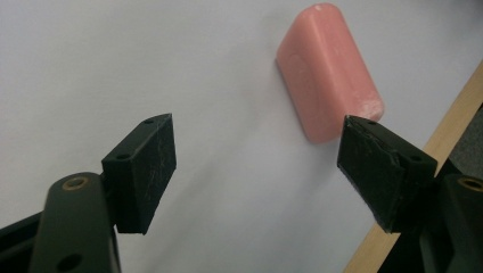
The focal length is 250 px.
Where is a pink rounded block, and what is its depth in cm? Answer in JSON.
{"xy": [330, 88], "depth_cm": 13.8}
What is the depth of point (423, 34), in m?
0.223
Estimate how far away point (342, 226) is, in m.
0.174
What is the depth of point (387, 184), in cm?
7.7
